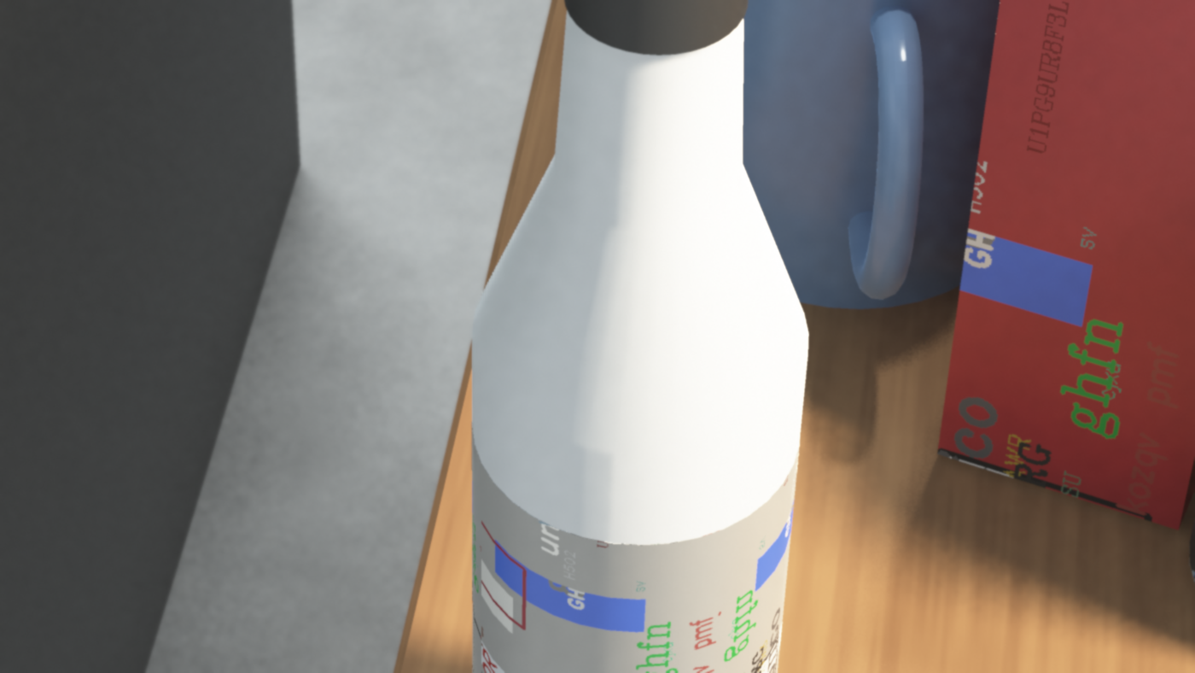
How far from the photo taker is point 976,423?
0.75 m

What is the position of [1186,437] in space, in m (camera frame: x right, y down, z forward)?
(0.129, 0.022, 0.723)

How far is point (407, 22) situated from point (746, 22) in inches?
58.49

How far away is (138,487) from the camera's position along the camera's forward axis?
5.697 ft

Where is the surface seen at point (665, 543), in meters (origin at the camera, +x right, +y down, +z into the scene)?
(0.012, 0.037, 0.582)

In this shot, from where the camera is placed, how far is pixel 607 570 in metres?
0.59

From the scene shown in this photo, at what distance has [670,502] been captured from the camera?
57.5cm

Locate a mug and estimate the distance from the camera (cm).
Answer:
[830, 139], 75.8 cm

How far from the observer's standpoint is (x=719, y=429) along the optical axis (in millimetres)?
568

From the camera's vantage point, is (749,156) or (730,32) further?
(749,156)

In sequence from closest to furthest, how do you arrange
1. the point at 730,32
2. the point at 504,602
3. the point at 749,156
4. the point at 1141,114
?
the point at 730,32
the point at 504,602
the point at 1141,114
the point at 749,156

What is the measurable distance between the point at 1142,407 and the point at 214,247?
1.19m

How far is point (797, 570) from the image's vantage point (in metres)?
0.73

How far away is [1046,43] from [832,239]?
0.400ft

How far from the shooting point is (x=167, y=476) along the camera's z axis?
180.8cm

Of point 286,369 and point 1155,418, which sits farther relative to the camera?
point 286,369

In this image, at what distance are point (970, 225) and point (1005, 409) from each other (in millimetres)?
53

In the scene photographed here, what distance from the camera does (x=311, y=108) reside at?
7.061 ft
